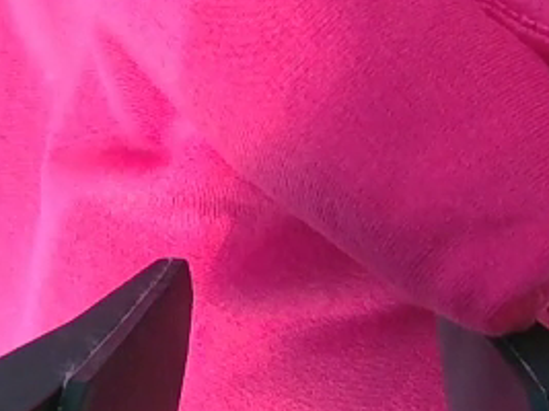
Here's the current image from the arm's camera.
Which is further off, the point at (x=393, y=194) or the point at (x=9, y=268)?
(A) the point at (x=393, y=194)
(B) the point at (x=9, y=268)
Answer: B
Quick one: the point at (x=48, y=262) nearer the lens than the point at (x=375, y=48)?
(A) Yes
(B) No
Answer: B
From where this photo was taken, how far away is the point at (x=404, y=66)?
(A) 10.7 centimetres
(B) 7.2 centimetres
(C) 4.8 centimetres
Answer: A
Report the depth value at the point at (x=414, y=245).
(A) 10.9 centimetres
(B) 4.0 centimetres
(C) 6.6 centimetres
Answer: A
